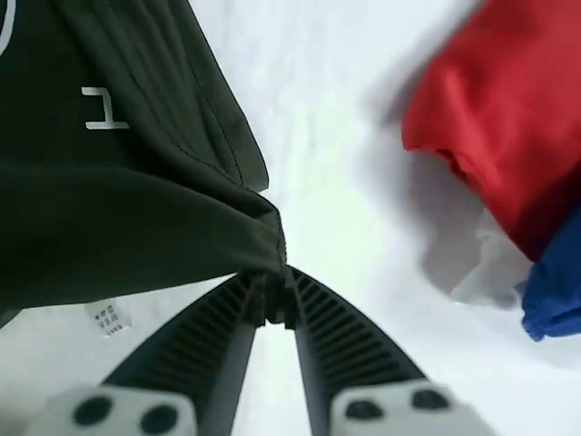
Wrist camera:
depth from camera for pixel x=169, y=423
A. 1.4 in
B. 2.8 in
B
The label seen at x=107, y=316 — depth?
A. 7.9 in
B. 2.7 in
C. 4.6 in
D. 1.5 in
A
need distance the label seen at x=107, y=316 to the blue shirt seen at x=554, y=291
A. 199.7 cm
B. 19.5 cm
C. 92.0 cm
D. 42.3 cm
B
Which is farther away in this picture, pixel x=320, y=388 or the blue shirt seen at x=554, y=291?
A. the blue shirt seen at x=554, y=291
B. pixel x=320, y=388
A
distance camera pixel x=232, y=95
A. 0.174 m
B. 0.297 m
A
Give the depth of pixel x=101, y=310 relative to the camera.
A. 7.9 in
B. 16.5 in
A
